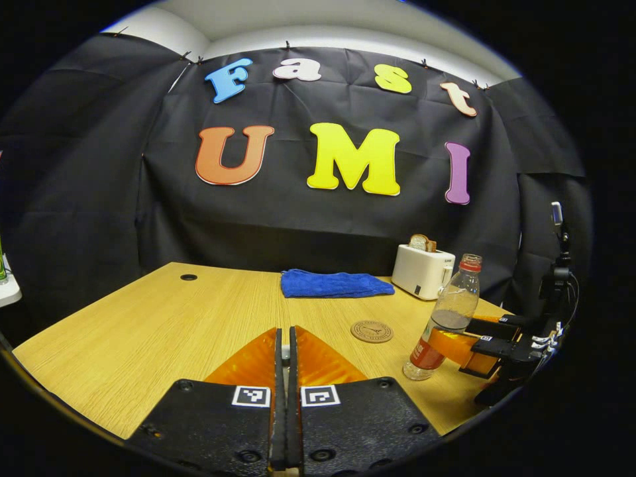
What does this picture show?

A robot gripper faces a table holding a blue cloth, a white toaster, a round coaster and a plastic bottle held by another gripper, with colourful letters on a black curtain behind.

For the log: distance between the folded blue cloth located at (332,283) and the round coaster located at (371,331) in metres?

0.230 metres

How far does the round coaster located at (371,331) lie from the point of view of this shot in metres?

0.378 metres

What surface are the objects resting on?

A light wooden table

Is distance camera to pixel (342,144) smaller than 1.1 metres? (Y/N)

Y

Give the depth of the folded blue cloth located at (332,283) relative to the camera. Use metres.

0.588 metres

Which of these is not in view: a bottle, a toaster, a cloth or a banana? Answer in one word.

Banana

